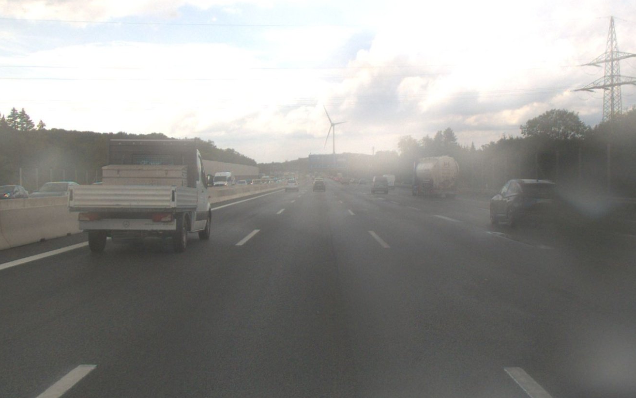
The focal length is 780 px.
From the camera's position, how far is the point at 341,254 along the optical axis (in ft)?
54.8

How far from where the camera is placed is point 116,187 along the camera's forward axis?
15543 mm

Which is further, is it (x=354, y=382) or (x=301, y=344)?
(x=301, y=344)

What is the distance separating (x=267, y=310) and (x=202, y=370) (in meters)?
3.00

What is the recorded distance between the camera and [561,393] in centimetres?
567

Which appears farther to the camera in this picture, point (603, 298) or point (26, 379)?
point (603, 298)

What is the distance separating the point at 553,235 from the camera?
2289cm

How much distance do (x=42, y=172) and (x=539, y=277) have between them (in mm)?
8580

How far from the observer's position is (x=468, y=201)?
6956 cm

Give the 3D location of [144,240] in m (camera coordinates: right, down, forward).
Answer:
(-3.04, 0.69, 13.86)

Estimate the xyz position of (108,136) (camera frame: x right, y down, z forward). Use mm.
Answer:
(-4327, -1222, 16235)

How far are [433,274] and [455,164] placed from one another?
59.3 metres

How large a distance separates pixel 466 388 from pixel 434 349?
4.33 feet

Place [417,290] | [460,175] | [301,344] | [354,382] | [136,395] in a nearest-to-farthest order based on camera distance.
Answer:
[136,395], [354,382], [301,344], [417,290], [460,175]

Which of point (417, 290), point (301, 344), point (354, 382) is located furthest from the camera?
point (417, 290)

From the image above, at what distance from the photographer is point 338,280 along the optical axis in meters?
12.2

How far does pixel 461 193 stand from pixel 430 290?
61217 mm

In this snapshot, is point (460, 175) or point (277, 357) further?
point (460, 175)

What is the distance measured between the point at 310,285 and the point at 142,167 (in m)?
5.80

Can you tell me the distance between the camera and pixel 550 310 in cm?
951

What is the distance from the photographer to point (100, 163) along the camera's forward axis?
1619 centimetres

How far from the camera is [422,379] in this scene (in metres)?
6.16

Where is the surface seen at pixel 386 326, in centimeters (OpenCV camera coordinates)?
(74, 130, 837)
